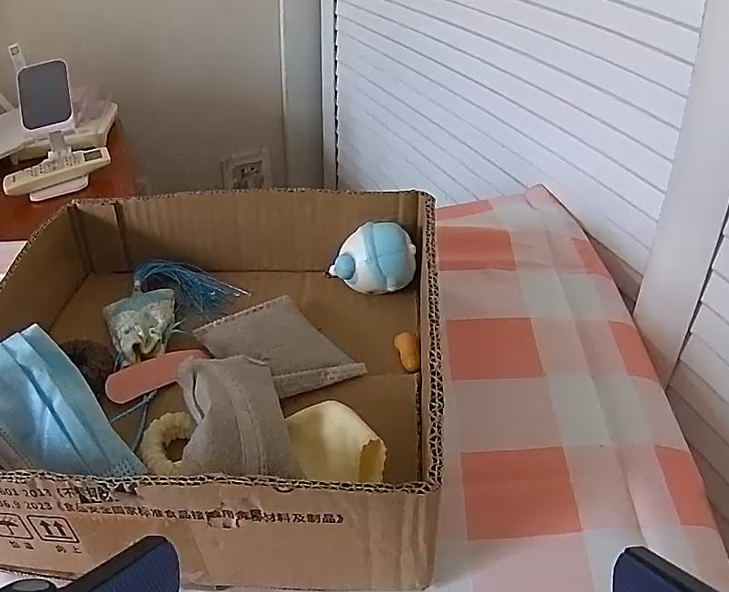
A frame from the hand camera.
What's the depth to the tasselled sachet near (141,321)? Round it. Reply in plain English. Looking through the camera, the tasselled sachet near (141,321) is about 38cm away.
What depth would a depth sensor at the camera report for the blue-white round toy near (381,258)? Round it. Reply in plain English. The blue-white round toy near (381,258) has a depth from the camera of 42cm.
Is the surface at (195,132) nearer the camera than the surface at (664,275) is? no
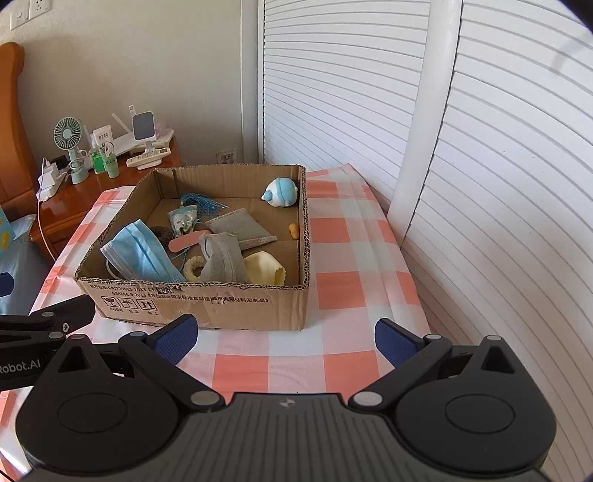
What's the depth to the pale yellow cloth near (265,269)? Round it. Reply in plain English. Looking through the camera, the pale yellow cloth near (265,269) is about 31cm away.
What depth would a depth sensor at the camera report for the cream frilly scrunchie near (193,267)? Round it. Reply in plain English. The cream frilly scrunchie near (193,267) has a depth from the camera of 32cm.
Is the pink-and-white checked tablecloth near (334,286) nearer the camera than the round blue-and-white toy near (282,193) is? yes
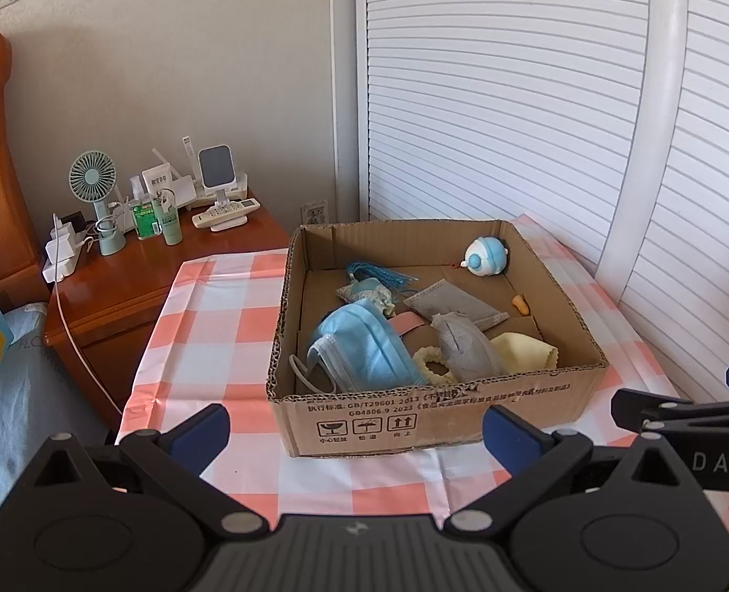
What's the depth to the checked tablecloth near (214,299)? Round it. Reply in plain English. Looking through the camera, the checked tablecloth near (214,299) is about 45cm away.
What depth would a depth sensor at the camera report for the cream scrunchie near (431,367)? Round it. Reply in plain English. The cream scrunchie near (431,367) has a depth from the camera of 34cm.
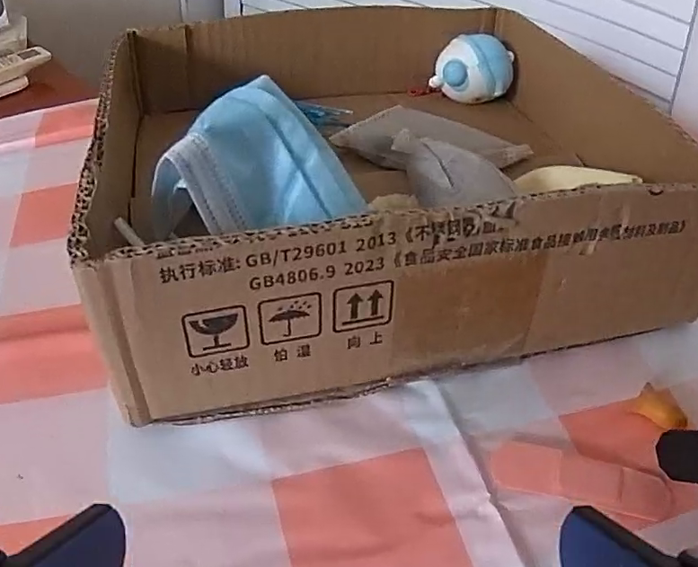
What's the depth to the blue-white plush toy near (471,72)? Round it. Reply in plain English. Looking through the camera, the blue-white plush toy near (471,72) is about 40cm away.
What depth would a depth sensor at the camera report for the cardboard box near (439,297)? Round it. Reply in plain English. The cardboard box near (439,297) has a depth from the camera of 23cm.
